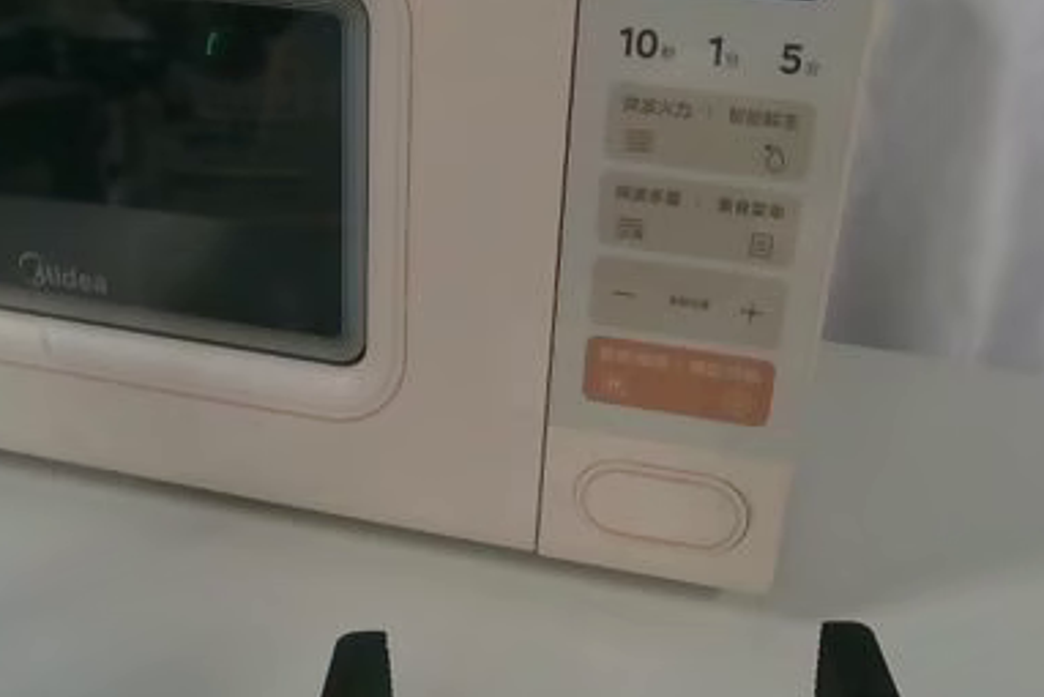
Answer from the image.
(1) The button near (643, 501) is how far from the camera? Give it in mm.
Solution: 355
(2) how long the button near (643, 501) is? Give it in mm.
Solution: 55
